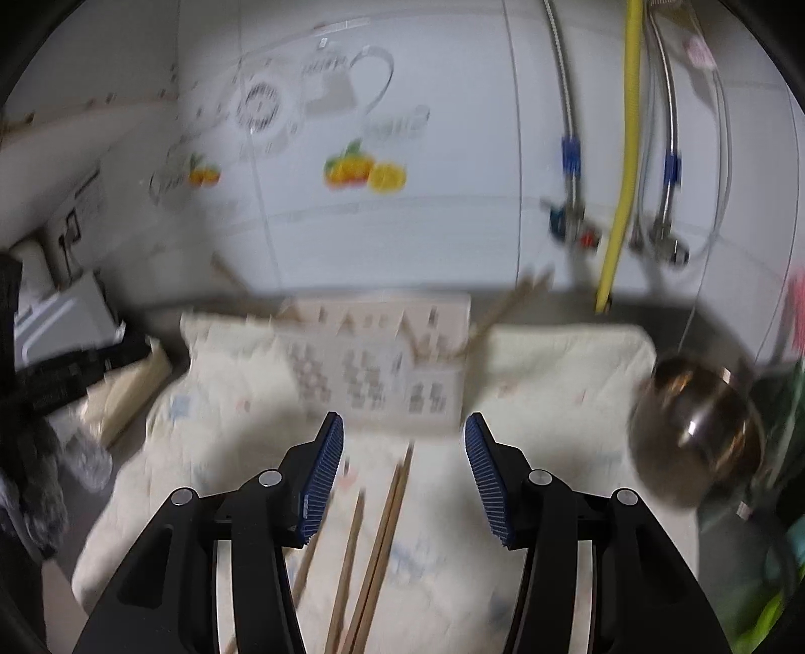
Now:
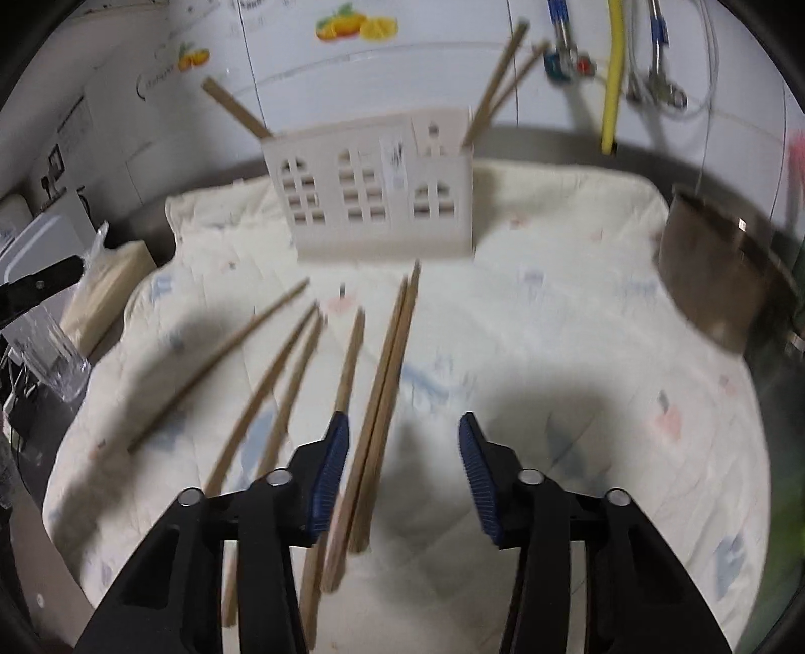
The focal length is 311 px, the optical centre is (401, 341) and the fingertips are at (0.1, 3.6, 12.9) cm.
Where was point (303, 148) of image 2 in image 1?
[311, 342]
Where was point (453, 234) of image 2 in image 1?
[443, 420]
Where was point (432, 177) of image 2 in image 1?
[428, 380]
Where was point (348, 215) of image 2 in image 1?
[352, 402]
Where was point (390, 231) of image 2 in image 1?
[388, 418]
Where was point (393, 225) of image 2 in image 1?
[390, 415]
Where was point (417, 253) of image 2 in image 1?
[412, 433]
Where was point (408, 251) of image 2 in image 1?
[403, 430]
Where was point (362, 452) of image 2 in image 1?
[359, 611]
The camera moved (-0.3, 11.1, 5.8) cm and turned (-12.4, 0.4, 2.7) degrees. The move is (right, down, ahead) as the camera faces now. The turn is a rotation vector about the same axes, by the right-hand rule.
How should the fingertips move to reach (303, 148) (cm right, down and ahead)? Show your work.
In image 1: (311, 342)
Lens distortion: too large to triangulate
Depth by eye ≈ 22.1 cm
Right of the camera ≈ -8.5 cm
Down from the camera ≈ -16.8 cm
Offset = (right, down, depth) - fingertips = (-8.5, -16.8, 22.1) - (0.1, 3.6, 12.9) = (-8.6, -20.4, 9.2) cm
Would closing now pinch that exact spot? no
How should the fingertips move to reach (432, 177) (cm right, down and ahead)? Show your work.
In image 1: (428, 380)
Lens distortion: too large to triangulate
Depth by eye ≈ 23.2 cm
Right of the camera ≈ 2.6 cm
Down from the camera ≈ -13.7 cm
Offset = (right, down, depth) - fingertips = (2.6, -13.7, 23.2) - (0.1, 3.6, 12.9) = (2.5, -17.3, 10.3) cm
Would closing now pinch that exact spot? no
